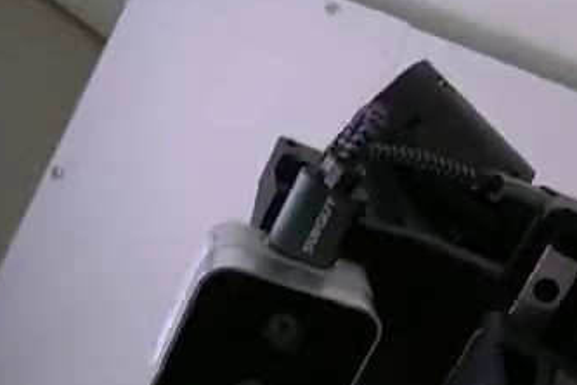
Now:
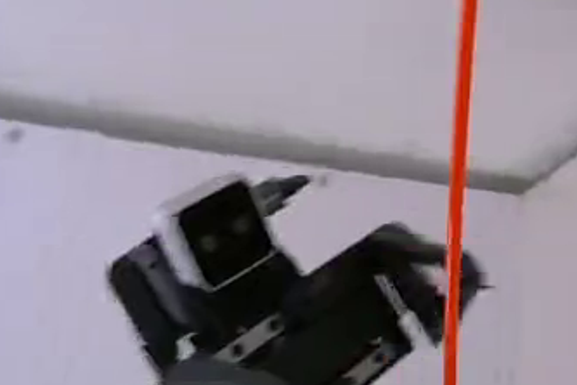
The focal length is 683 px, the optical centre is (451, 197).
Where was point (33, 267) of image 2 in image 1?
[323, 137]
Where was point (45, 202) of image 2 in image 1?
[345, 77]
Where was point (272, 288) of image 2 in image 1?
moved
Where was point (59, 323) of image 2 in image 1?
hidden
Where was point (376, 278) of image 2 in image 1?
moved
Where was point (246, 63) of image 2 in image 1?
out of view
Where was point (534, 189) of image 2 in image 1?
out of view
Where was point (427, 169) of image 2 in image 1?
out of view
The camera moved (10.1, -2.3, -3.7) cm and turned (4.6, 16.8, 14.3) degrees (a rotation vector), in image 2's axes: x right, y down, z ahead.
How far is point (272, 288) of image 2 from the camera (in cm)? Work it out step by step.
Same point in image 1: it moved, so can't triangulate
Depth by eye ≈ 33.0 cm
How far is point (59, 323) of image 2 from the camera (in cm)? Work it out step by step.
Same point in image 1: hidden, so can't triangulate
Depth by eye ≈ 84.5 cm
